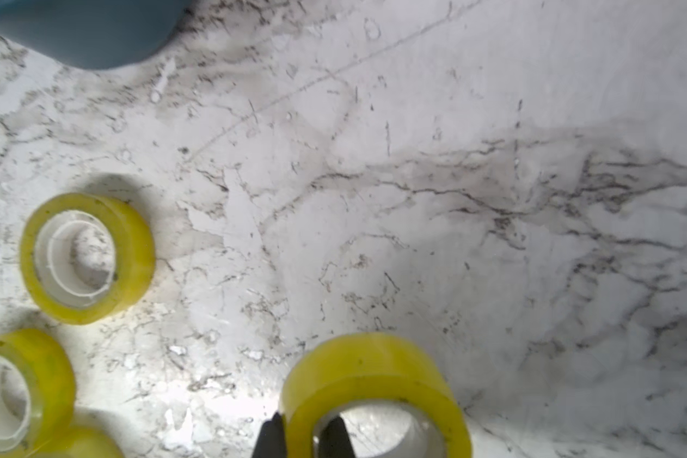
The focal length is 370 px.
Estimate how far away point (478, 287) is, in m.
0.14
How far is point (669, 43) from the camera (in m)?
0.13
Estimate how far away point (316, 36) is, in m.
0.15
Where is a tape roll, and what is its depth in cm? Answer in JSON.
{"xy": [75, 300], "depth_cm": 14.7}
